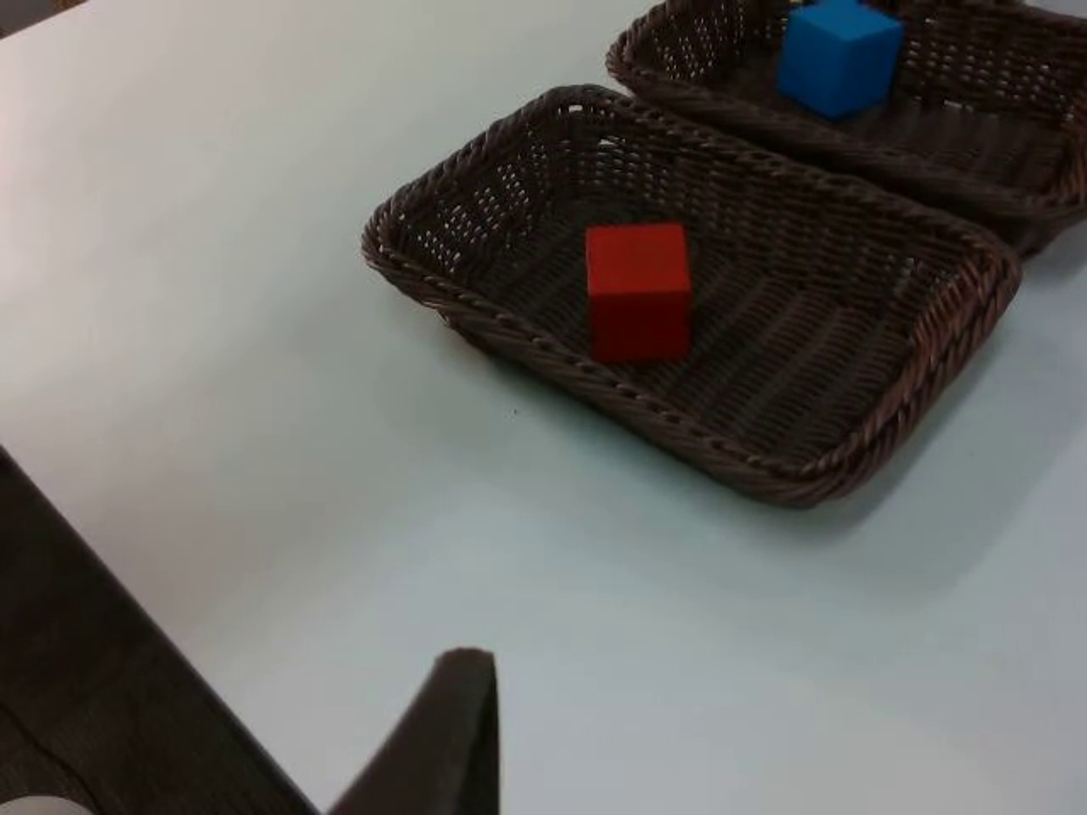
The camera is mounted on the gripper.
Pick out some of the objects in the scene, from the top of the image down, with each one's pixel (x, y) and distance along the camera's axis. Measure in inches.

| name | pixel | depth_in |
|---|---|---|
| blue cube | [838, 58] | 24.4 |
| brown wicker basket | [984, 121] | 25.2 |
| red cube | [639, 281] | 19.6 |
| brown wicker basket | [833, 311] | 21.3 |

